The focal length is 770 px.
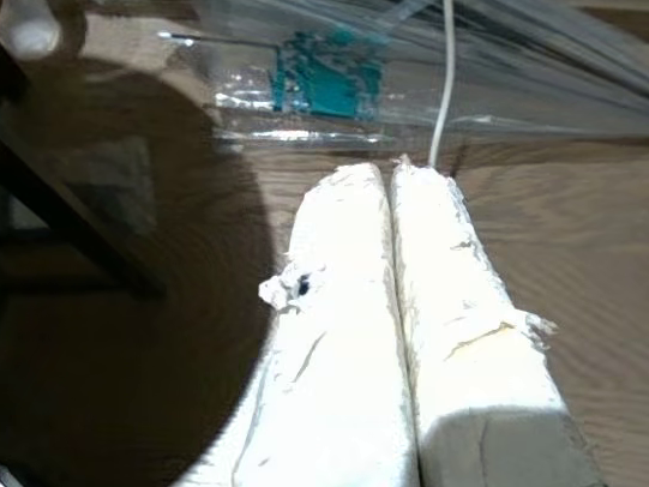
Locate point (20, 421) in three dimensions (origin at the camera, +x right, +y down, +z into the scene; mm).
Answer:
(-288, 169, 726)

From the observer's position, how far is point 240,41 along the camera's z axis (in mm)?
696

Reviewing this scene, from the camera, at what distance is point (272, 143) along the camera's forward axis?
76.3 cm

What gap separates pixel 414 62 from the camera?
68.5 cm

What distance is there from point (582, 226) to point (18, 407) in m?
0.573

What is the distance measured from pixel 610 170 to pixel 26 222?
0.584 meters

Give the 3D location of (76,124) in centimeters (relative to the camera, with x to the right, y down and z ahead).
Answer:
(-26.2, -12.6, 80.6)

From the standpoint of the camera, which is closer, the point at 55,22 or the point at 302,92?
the point at 302,92

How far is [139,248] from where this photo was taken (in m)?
0.764

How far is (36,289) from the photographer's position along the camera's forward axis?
0.750 m

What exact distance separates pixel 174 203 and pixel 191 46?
18.0 centimetres

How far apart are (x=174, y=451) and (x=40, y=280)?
0.699 ft

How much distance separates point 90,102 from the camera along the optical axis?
81.4cm

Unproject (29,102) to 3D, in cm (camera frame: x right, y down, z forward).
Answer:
(-31.6, -15.1, 81.7)

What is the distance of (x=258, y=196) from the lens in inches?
30.48

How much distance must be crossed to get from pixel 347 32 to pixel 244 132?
0.494 ft

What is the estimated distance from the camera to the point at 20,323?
74.9 cm

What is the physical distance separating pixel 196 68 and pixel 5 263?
0.279m

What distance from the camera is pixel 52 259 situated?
0.752 meters
